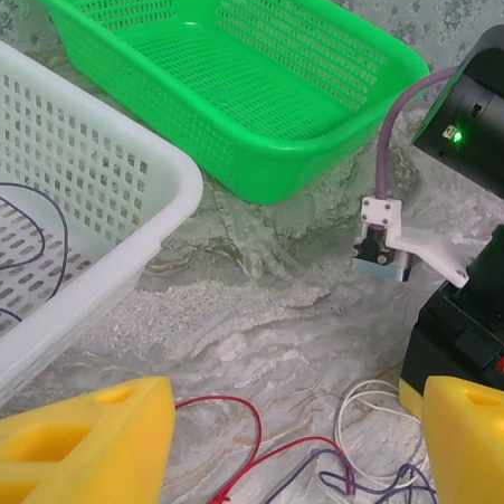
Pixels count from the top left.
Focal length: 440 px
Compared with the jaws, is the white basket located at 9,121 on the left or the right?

left

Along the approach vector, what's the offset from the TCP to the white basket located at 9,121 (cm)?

about 25.0 cm

